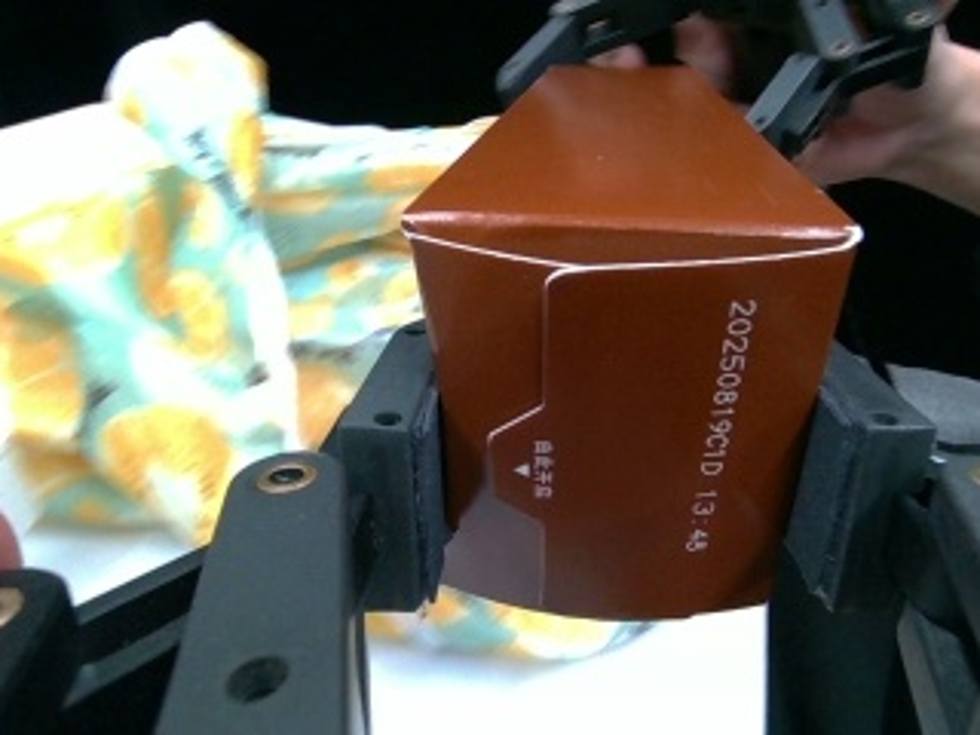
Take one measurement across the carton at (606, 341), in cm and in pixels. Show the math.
Physical size: about 4.7 cm
Edge pixels: (433, 341), (831, 341)
Apparent size = 831 - 433 = 398 px
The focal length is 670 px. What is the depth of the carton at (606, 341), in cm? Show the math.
Depth = focal length * physical size / apparent size = 670 * 4.7 / 398 = 7.9 cm
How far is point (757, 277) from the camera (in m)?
0.07
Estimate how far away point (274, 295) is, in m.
0.20
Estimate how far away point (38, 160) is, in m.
0.43
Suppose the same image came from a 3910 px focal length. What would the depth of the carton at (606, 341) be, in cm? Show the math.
Depth = focal length * physical size / apparent size = 3910 * 4.7 / 398 = 46.2 cm
